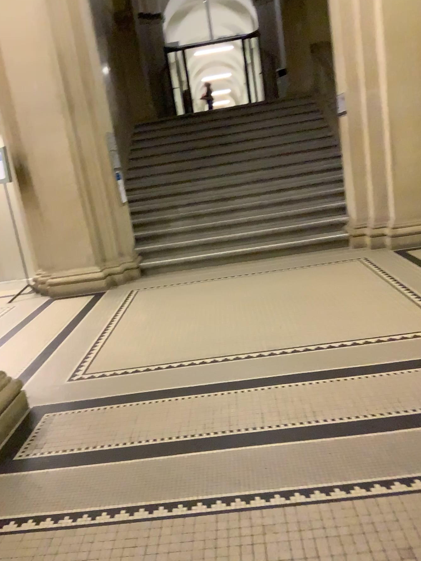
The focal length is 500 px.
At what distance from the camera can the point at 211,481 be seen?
7.10ft

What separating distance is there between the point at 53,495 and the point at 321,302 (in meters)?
2.75

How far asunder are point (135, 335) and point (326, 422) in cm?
207

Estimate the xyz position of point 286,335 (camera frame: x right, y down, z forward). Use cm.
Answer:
(56, 41, 372)

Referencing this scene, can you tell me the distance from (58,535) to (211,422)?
0.96 meters

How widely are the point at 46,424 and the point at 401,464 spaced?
192cm

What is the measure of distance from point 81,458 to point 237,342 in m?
1.56

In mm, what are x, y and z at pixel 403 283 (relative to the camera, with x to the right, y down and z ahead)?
(1710, 33, 4444)

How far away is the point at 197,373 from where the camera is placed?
330 cm

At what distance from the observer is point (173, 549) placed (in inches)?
71.6

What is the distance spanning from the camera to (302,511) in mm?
1901

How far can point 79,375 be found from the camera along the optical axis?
3.53 meters

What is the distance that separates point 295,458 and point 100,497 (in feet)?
2.86

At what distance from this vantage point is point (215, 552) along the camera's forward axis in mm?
1782

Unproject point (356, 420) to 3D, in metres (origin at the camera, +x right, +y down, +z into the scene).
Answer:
(0.72, 0.69, 2.47)

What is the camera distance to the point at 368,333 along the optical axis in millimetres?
3526

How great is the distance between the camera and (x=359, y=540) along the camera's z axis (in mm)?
1739

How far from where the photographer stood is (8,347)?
4.34m
